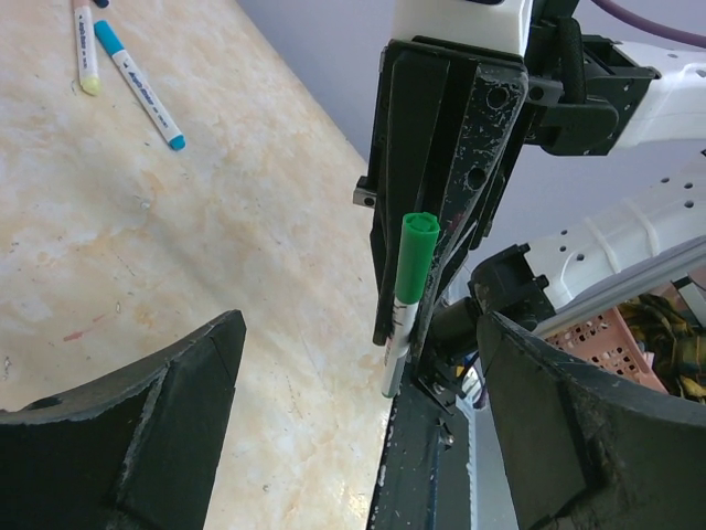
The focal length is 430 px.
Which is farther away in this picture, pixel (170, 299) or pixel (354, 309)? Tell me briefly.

Pixel (354, 309) sits farther back.

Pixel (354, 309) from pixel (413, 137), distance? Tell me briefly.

Roughly 27.8 cm.

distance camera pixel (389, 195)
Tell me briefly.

Estimated at 19.0 cm.

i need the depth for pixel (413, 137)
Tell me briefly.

About 18.3 cm from the camera.

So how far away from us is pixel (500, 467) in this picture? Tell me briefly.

It's roughly 49.5 cm from the lens.

